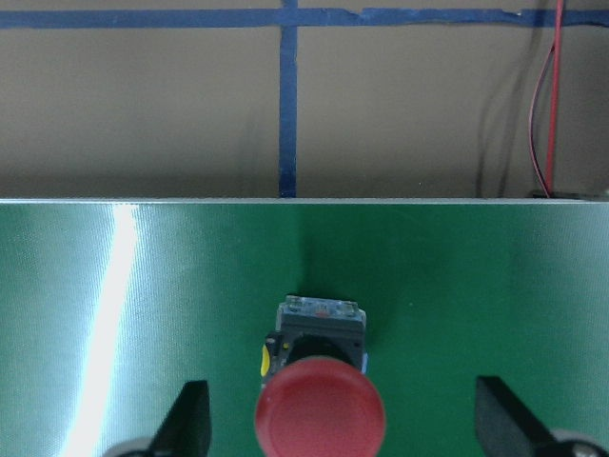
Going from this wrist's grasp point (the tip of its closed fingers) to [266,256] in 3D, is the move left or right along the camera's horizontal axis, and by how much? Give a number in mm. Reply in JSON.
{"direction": "left", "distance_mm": 29}

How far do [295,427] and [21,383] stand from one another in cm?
14.5

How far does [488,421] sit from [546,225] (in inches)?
3.86

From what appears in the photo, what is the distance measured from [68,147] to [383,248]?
0.195 m

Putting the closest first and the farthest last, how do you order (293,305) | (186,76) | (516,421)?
(516,421)
(293,305)
(186,76)

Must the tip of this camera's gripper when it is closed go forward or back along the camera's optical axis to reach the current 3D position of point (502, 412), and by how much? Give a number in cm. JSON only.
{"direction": "back", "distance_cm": 3.7}

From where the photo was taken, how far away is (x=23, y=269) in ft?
0.657

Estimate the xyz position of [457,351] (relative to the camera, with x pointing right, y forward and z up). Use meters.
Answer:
(0.068, 0.201, -0.056)

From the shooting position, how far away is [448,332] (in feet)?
0.656

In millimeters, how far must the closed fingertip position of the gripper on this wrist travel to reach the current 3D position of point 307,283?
52

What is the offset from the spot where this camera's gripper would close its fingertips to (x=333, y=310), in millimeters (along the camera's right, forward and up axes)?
(0, 33, 22)

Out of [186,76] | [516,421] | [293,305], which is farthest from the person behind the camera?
[186,76]

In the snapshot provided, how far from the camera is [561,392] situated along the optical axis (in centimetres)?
20.2

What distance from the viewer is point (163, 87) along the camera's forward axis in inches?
10.14

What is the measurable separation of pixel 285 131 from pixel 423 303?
0.127 metres

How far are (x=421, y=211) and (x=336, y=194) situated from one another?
0.256 ft

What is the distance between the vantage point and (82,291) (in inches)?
7.93

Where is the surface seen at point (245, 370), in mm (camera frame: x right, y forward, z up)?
(-28, 204, -65)

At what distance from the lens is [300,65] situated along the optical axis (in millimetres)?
255

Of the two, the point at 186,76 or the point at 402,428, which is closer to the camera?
the point at 402,428

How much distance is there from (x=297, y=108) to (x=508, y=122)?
12.3 centimetres

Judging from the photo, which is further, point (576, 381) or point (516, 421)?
point (576, 381)

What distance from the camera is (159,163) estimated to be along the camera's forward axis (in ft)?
0.862

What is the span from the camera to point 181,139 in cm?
26.1

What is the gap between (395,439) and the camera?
205 mm

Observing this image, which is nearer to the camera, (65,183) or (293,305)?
(293,305)

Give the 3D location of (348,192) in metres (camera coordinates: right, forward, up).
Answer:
(0.025, 0.263, 0.021)
